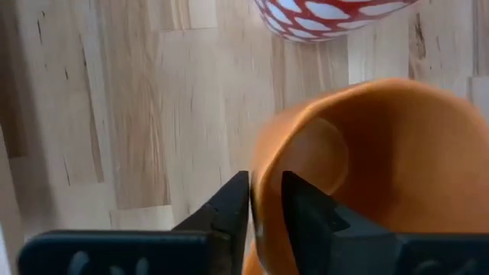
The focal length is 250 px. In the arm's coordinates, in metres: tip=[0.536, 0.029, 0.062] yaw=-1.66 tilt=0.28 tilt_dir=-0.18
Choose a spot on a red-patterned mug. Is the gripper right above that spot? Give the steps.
Red-patterned mug: pixel (302, 20)
Spot straight below the gripper: (258, 159)
Gap right in the picture: about 0.014 m
Gap up in the picture: about 0.070 m
Picture right, in the arm's axes = (cos(yaw), sin(yaw)) = (cos(-1.66), sin(-1.66)) = (-0.089, -0.996)
Picture up, in the arm's axes = (-sin(yaw), cos(yaw)) = (0.996, -0.089)
Move = gap right * picture right + gap up * picture up = 0.014 * (-0.089, -0.996) + 0.070 * (0.996, -0.089) = (0.068, -0.020) m
Goal = tip + move = (0.536, 0.029) + (0.068, -0.020) = (0.604, 0.009) m
Length of the move = sqrt(0.068^2 + (-0.020)^2) = 0.071 m
Lined up (within 0.02 m)? 0.071 >= 0.02, so no
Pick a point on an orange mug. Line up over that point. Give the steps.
Orange mug: pixel (384, 141)
Spot straight below the gripper: (258, 159)
Gap right in the picture: about 0.063 m
Gap up in the picture: about 0.017 m
Picture right, in the arm's axes = (cos(yaw), sin(yaw)) = (cos(-1.66), sin(-1.66)) = (-0.089, -0.996)
Picture up, in the arm's axes = (-sin(yaw), cos(yaw)) = (0.996, -0.089)
Move = gap right * picture right + gap up * picture up = 0.063 * (-0.089, -0.996) + 0.017 * (0.996, -0.089) = (0.011, -0.064) m
Goal = tip + move = (0.536, 0.029) + (0.011, -0.064) = (0.547, -0.035) m
Length of the move = sqrt(0.011^2 + (-0.064)^2) = 0.065 m
Lined up before the move (within 0.02 m)? 0.065 >= 0.02, so no
